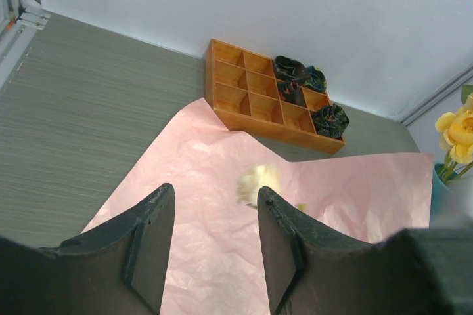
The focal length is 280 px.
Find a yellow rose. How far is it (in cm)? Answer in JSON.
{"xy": [466, 127], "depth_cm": 33.1}
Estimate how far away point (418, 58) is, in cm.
79.3
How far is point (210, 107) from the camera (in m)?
0.570
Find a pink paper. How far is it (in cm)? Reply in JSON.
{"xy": [363, 193], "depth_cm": 48.2}
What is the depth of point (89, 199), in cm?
42.2
